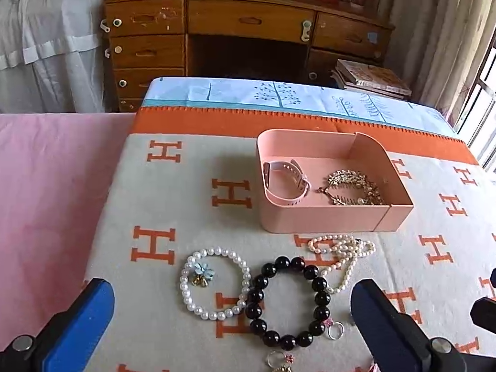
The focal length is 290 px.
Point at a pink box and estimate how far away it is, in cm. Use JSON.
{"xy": [322, 153], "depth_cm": 39.5}
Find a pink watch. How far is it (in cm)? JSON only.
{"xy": [287, 166], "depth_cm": 36.7}
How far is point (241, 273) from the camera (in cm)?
28.5
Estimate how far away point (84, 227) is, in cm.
45.8
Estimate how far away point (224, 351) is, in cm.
23.4
